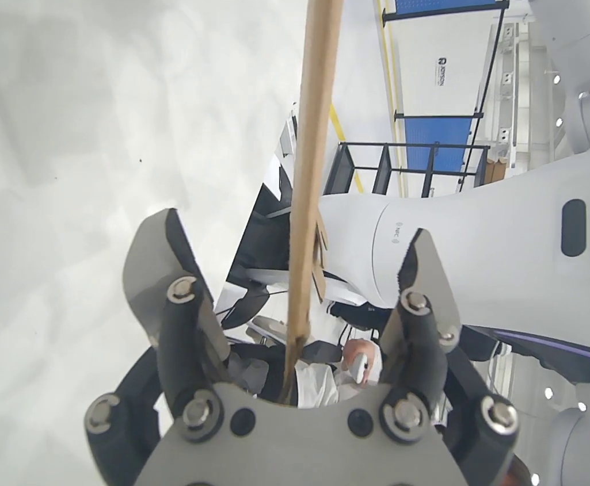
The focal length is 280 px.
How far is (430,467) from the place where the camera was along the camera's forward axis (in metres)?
0.052

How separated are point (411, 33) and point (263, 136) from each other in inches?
132.97

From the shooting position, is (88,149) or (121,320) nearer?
(88,149)

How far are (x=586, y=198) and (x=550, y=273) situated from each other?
0.095 metres

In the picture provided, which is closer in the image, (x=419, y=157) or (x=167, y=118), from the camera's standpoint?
(x=167, y=118)

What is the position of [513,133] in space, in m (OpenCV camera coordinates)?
(3.329, -1.665, 3.852)

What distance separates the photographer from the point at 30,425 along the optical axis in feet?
0.650

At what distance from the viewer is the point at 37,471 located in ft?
0.666

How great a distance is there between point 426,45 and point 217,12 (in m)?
3.475

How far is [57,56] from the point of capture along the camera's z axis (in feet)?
0.579

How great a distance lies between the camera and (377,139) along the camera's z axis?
3.159 meters

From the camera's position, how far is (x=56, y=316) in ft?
0.686

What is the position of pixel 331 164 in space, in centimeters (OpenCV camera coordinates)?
(28.9, -62.4, 216.4)

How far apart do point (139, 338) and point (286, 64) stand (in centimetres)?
44.4

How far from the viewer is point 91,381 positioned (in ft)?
0.788

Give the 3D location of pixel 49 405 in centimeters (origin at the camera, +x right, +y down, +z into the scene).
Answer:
(-19.0, 12.7, 21.0)

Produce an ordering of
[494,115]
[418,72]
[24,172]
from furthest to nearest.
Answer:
1. [494,115]
2. [418,72]
3. [24,172]

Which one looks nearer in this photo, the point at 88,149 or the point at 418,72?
the point at 88,149

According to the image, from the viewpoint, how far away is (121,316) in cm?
26.0

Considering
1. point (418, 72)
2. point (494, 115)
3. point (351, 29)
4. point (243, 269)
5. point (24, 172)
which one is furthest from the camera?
point (494, 115)

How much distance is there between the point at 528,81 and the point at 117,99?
5.513 m

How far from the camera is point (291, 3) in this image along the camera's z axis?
0.412 m

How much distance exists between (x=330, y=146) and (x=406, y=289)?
2148 millimetres
